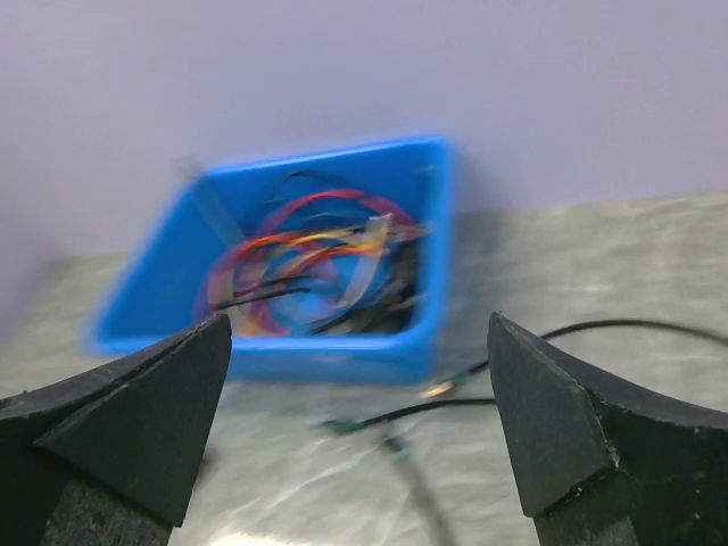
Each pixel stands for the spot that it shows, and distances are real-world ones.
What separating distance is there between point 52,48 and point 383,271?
482 millimetres

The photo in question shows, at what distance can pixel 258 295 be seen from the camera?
1.939 feet

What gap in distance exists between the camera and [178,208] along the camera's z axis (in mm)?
613

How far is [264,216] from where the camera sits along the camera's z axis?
0.683 meters

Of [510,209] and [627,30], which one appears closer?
[627,30]

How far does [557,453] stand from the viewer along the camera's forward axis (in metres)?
0.092

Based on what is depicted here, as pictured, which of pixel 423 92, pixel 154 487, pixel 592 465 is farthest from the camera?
pixel 423 92

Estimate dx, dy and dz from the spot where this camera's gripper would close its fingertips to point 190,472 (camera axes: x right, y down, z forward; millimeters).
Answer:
(-43, 35, -31)

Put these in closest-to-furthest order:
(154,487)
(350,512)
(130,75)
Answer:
(154,487) < (350,512) < (130,75)

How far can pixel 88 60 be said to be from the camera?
541mm

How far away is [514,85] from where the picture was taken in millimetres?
489

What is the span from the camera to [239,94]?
1.803ft

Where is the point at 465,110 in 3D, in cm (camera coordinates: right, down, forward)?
(10.8, -18.6, 52.0)

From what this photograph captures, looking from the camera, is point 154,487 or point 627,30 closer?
point 154,487

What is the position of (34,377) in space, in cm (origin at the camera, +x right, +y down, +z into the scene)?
(-48.9, 15.4, 64.0)

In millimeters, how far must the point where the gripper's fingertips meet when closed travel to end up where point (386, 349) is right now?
221

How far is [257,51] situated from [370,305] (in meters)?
0.314

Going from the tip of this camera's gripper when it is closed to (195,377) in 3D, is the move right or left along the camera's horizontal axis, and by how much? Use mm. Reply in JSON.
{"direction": "left", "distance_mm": 43}

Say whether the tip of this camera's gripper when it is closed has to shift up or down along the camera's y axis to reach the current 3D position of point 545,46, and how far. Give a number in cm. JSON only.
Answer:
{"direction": "up", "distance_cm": 24.7}

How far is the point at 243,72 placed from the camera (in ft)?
1.720

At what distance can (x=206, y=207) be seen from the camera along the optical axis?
65.2 cm

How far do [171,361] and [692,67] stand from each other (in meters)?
0.549

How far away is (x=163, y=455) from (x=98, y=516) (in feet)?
0.076

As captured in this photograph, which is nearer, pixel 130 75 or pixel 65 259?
pixel 130 75

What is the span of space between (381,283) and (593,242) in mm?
258

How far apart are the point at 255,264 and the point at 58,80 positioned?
1.119 ft

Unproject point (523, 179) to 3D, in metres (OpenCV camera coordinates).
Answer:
(0.195, -0.118, 0.578)
